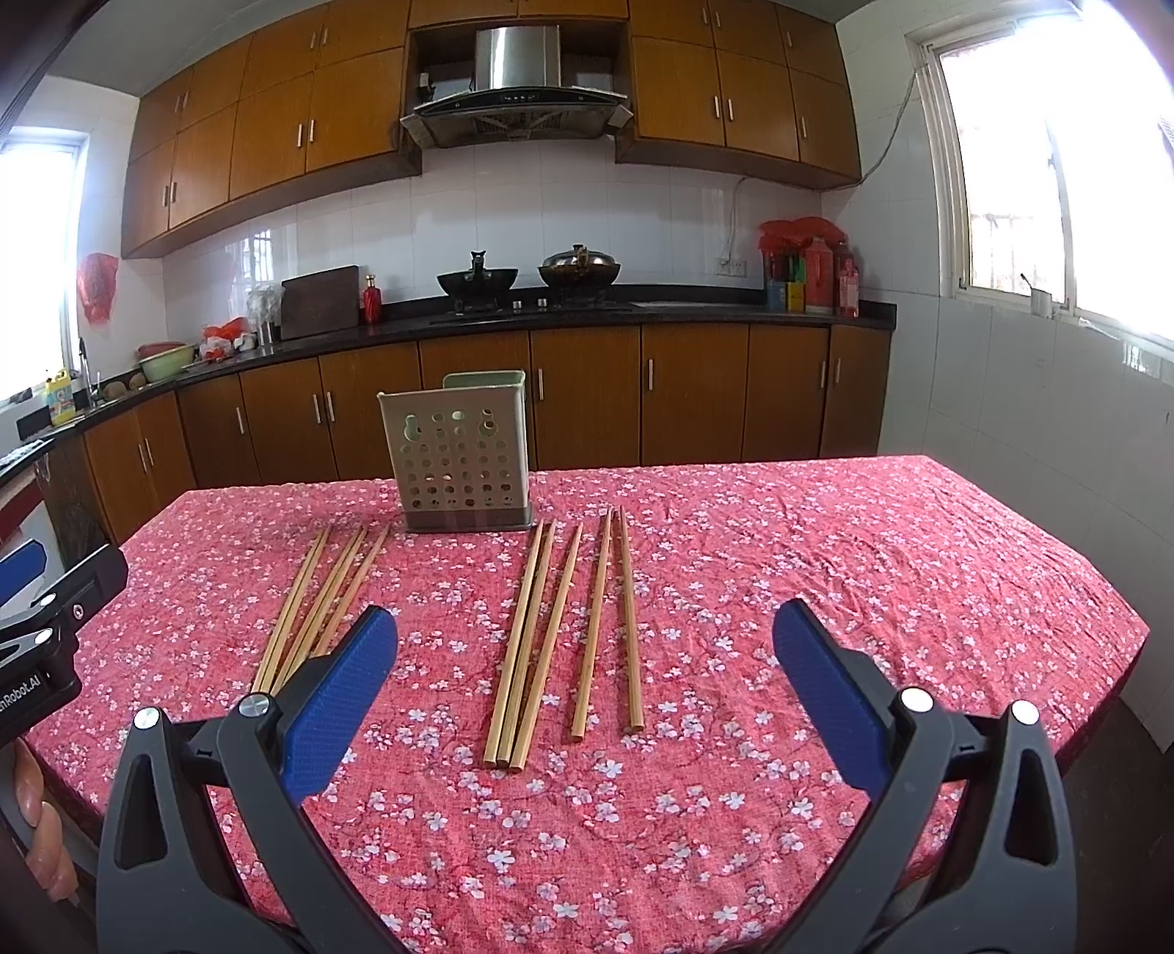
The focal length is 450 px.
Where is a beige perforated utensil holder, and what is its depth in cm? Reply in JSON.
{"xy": [458, 439], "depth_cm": 39.8}
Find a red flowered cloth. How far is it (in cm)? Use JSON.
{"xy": [690, 833], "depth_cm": 16.3}
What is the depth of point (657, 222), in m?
1.88
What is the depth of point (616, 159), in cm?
171.3
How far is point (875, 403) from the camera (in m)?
1.74
